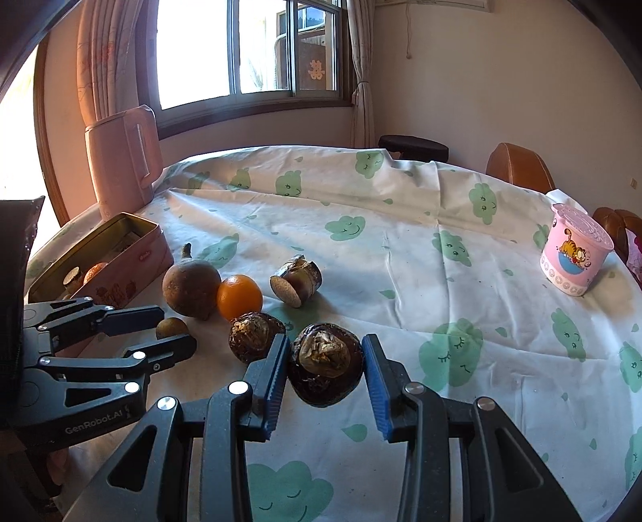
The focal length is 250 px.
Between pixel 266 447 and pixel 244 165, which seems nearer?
pixel 266 447

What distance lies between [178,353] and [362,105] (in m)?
2.35

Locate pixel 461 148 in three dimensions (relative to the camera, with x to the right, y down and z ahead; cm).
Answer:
(127.9, -119.3, 180.6)

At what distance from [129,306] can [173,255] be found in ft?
0.28

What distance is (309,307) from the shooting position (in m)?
0.19

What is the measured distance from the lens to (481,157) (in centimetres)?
173.2

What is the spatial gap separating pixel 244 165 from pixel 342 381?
15.33 inches

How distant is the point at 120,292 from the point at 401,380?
0.25 metres

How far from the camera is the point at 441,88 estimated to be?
5.115ft

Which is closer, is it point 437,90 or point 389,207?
point 389,207

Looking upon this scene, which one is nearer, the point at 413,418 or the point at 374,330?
the point at 413,418

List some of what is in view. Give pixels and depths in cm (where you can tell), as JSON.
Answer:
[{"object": "dark brown fruit", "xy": [326, 363], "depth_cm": 10.0}, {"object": "pink cup", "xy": [573, 255]}, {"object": "pink kettle", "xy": [120, 160]}, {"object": "bench", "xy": [401, 249], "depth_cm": 24.6}]

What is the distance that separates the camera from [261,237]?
257 millimetres

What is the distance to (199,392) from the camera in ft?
0.44

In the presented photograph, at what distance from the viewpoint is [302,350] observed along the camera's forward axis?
108 millimetres

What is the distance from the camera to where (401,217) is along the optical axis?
0.996ft

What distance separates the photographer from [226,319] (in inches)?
7.14

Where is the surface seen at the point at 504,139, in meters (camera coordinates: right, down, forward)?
(1.604, -1.218, 1.493)
